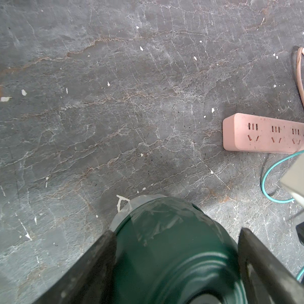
1. Euclidean distance, fingertips → the pink power strip located at (262, 134)?
about 18.3 cm
